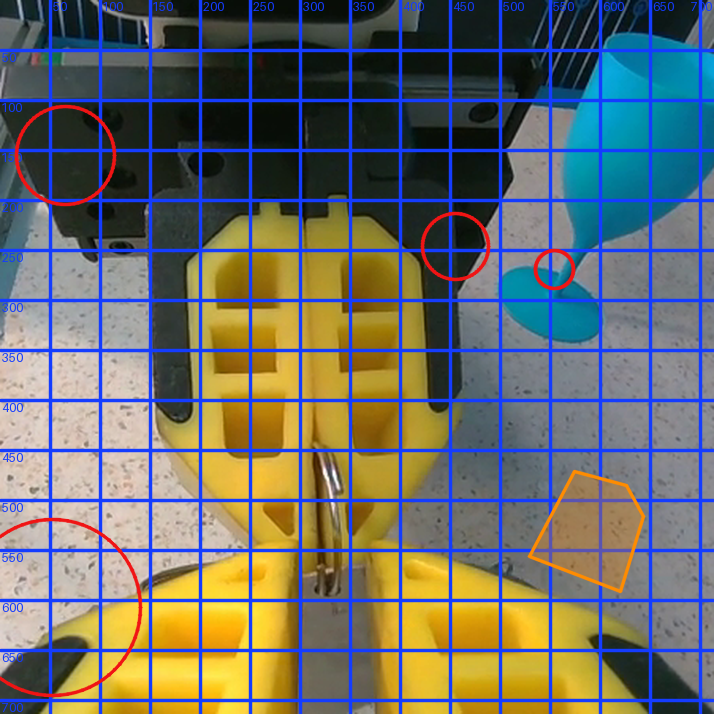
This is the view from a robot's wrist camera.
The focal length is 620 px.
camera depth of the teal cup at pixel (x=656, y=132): 29.8cm
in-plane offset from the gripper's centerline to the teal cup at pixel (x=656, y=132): 15.8cm to the right, 3.2cm up
